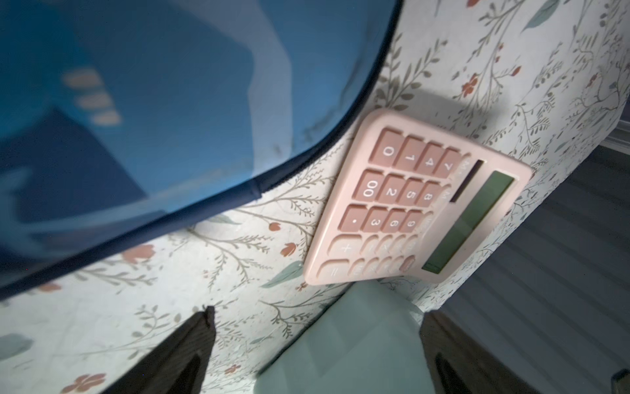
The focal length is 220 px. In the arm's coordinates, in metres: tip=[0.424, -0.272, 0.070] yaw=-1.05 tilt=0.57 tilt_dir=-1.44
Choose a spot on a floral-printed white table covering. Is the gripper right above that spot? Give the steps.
Floral-printed white table covering: at (513, 73)
Going straight down, the gripper lands at: (270, 239)
Gap right in the picture ≈ 0.188 m
Gap up in the picture ≈ 0.065 m
Picture right, in the arm's axes = (cos(yaw), sin(yaw)) = (cos(-1.05), sin(-1.05)) = (0.498, -0.867)
Picture up, in the arm's axes = (-sin(yaw), cos(yaw)) = (0.867, 0.498)
Move = gap right × picture right + gap up × picture up = 0.188 × (0.498, -0.867) + 0.065 × (0.867, 0.498) = (0.150, -0.131) m
Target = tip + move = (0.424, -0.272) + (0.150, -0.131) = (0.574, -0.403) m
Distance to move = √(0.150² + (-0.131)²) = 0.199 m
Lined up (within 0.02 m)? 0.199 ≥ 0.02, so no
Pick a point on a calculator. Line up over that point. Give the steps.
Calculator: at (425, 190)
Going straight down, the gripper lands at: (270, 239)
Gap right in the picture ≈ 0.095 m
Gap up in the picture ≈ 0.015 m
Picture right, in the arm's axes = (cos(yaw), sin(yaw)) = (cos(-1.05), sin(-1.05)) = (0.498, -0.867)
Picture up, in the arm's axes = (-sin(yaw), cos(yaw)) = (0.867, 0.498)
Move = gap right × picture right + gap up × picture up = 0.095 × (0.498, -0.867) + 0.015 × (0.867, 0.498) = (0.060, -0.075) m
Target = tip + move = (0.424, -0.272) + (0.060, -0.075) = (0.484, -0.347) m
Distance to move = √(0.060² + (-0.075)²) = 0.096 m
Lined up before the move (within 0.02 m)? 0.096 ≥ 0.02, so no
